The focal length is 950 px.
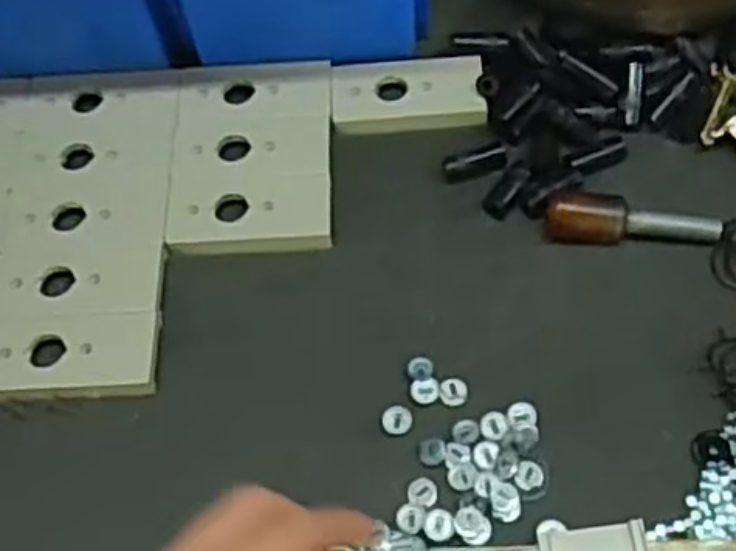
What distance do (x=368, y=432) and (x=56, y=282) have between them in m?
0.194

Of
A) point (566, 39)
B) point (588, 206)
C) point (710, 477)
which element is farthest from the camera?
point (566, 39)

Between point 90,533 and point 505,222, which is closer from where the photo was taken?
point 90,533

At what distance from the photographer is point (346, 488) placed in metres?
0.467

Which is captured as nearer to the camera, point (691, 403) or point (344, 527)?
point (344, 527)

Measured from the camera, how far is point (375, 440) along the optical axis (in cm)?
47.7

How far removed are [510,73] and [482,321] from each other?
158mm

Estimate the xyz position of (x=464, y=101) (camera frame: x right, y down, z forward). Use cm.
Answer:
(5.9, -10.5, 57.2)

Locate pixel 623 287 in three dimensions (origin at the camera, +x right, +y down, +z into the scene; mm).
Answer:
(140, 7, 509)

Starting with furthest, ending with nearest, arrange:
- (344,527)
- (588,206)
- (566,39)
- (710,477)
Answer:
(566,39) → (588,206) → (710,477) → (344,527)

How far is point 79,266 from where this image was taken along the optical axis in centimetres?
53.3

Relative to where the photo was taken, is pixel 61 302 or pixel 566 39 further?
pixel 566 39

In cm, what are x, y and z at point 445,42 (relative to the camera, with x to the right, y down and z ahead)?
(4.9, -14.4, 59.1)

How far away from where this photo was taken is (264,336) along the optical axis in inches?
19.69

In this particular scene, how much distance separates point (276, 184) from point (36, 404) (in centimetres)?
17.7

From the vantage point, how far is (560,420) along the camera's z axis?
0.475 meters

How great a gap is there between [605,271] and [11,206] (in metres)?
0.340

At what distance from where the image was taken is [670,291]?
0.505 metres

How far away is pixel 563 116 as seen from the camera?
1.782 ft

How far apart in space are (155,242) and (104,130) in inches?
3.52

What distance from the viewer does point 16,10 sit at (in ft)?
1.920

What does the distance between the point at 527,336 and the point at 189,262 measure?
190 millimetres

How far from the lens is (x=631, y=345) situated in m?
0.491
